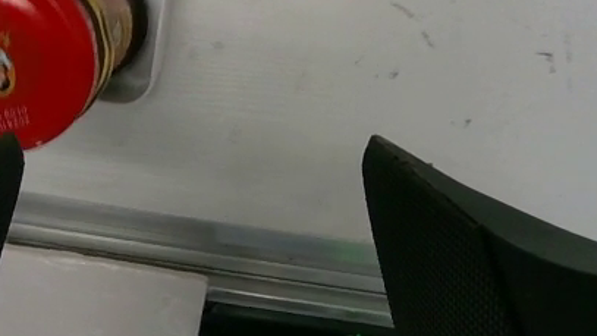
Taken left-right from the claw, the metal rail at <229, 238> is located 1.5 cm right.
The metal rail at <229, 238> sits 34.8 cm from the camera.
